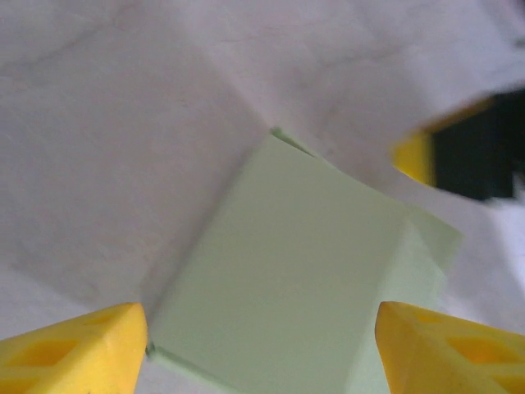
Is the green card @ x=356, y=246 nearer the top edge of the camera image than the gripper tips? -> yep
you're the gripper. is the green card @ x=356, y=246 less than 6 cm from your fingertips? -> nope
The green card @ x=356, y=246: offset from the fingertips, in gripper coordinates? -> right by 5.6 cm, down by 3.4 cm, forward by 8.6 cm
